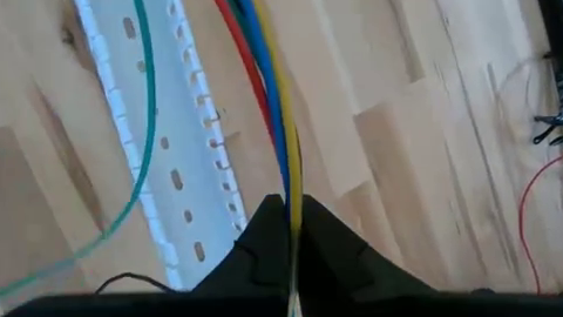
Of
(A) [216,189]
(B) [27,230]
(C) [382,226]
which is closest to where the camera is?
(B) [27,230]

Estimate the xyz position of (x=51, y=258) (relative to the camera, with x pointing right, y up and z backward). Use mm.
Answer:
(-132, -58, -210)

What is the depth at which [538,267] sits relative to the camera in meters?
0.41

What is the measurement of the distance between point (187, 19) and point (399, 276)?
22.5cm

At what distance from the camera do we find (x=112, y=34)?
0.22 meters

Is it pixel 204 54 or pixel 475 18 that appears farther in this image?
pixel 475 18

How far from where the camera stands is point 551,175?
1.380ft

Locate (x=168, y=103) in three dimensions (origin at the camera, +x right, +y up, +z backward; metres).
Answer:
(-0.073, 0.035, -0.239)

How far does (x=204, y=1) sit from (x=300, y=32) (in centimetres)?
7.4

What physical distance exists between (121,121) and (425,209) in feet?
0.85

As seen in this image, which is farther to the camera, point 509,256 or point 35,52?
point 509,256

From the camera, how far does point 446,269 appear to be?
35.2 cm

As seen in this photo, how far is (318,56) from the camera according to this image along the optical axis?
0.947ft

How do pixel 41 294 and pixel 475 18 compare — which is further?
pixel 475 18

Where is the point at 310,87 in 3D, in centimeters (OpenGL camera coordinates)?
(2.1, 5.3, -28.6)

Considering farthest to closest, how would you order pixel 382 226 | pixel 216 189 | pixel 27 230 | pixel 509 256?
pixel 509 256
pixel 382 226
pixel 216 189
pixel 27 230

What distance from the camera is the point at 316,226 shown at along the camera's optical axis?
0.08m

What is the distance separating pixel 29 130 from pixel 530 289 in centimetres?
47.1

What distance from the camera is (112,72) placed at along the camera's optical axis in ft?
0.73

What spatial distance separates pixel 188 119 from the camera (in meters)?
0.24

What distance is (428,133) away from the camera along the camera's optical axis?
0.34 meters

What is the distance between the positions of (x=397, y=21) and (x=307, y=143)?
0.14 metres

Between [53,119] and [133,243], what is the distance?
0.287 feet
